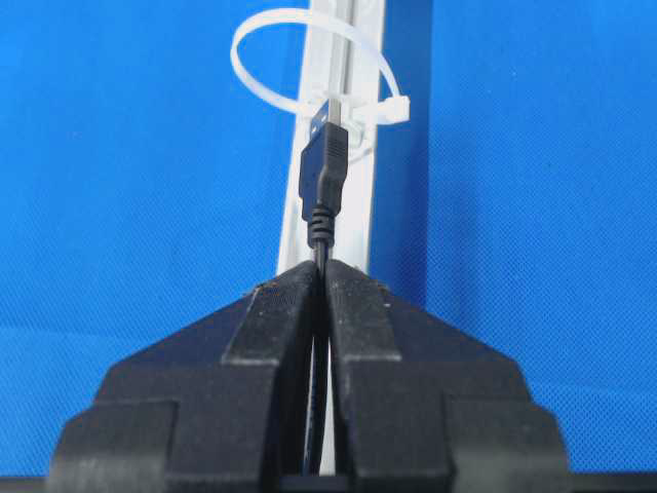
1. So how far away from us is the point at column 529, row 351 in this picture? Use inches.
About 9.0 inches.
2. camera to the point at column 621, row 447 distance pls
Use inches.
About 8.5 inches.
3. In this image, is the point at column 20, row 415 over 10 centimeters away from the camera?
Yes.
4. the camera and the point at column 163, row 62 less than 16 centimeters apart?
No.
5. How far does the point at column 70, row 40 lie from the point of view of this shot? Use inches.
About 11.0 inches.
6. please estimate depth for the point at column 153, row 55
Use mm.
About 277 millimeters.
